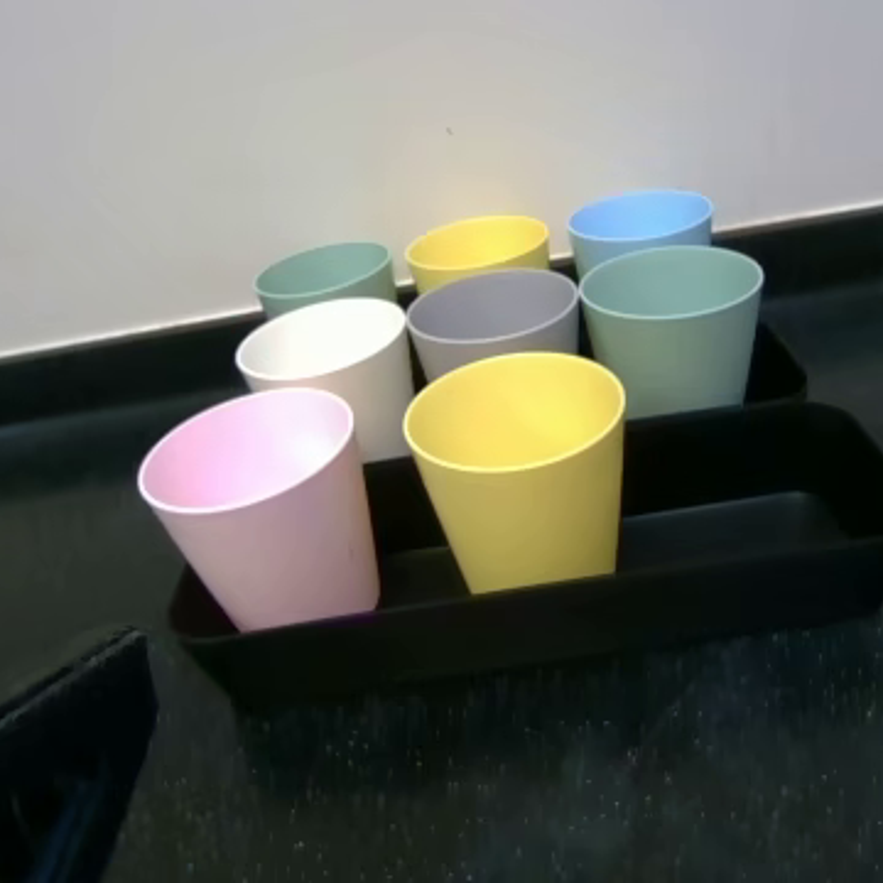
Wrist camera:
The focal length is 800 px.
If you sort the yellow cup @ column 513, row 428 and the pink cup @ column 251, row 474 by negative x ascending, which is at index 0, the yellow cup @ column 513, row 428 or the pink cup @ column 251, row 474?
the yellow cup
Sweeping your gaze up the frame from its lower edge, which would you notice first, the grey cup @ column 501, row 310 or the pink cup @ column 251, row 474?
the pink cup
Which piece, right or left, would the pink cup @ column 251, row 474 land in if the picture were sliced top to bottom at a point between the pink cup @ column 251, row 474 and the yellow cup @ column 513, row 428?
left
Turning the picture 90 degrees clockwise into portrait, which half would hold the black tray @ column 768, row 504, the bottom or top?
bottom
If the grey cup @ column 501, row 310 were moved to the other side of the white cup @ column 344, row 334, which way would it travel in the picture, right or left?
left
